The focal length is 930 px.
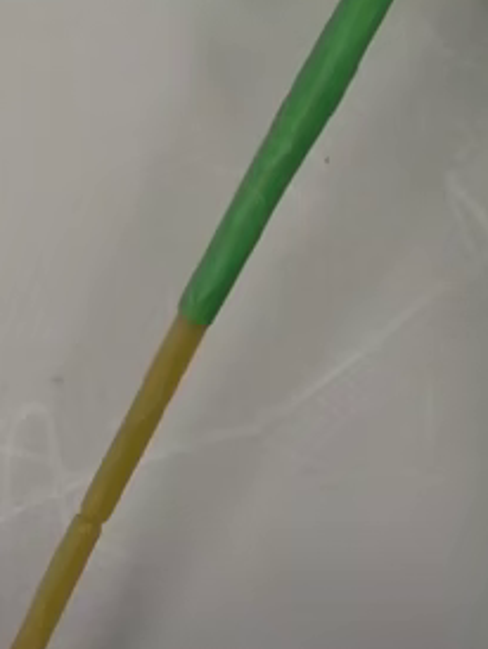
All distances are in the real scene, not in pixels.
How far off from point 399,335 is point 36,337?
0.043 meters

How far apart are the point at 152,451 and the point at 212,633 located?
22mm

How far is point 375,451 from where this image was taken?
4.44 inches

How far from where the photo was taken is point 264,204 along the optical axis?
0.109 m

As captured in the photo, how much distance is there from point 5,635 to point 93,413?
0.088ft

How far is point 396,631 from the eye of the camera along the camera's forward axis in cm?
11.3

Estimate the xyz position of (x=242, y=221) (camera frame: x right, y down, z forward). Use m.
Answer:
(0.000, -0.012, 0.109)

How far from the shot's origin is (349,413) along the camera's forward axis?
11.3 cm

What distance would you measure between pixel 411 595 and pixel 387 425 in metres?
0.020

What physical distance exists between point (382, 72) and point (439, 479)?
0.163 feet

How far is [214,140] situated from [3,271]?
0.030 meters

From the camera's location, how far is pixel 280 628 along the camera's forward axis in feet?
0.370

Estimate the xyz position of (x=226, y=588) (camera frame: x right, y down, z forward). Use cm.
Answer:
(-0.2, 3.0, 11.2)

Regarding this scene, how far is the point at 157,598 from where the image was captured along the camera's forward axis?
112mm

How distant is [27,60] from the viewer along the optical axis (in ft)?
0.367

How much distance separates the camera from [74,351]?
112 mm

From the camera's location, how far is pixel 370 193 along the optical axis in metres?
0.113

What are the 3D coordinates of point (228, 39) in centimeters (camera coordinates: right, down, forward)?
(-0.2, -3.6, 11.2)
